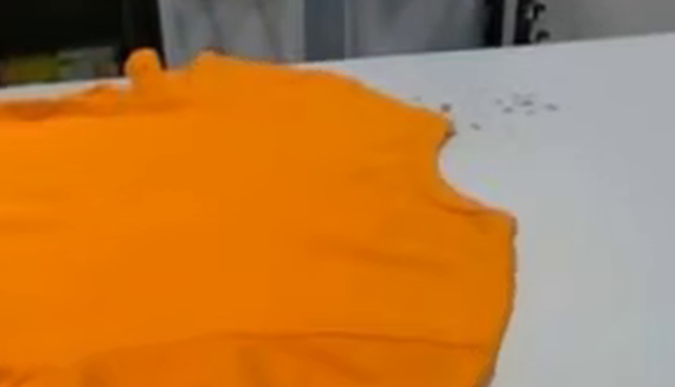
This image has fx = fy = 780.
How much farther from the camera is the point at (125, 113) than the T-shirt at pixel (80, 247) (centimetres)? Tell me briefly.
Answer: Roughly 20.0 cm farther from the camera.
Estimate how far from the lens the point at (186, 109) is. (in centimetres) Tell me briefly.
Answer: 58.2 cm from the camera.
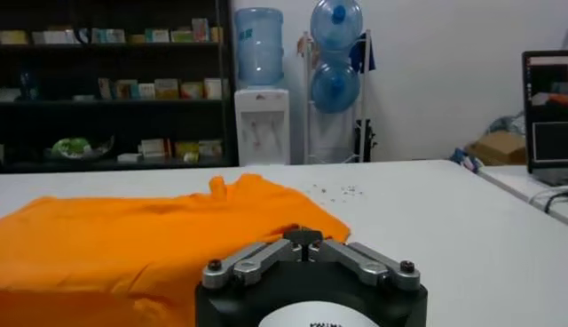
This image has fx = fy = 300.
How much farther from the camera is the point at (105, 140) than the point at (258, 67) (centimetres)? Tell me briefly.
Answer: Roughly 38.2 cm farther from the camera.
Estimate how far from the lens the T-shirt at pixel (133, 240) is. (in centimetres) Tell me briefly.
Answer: 41.5 cm from the camera.
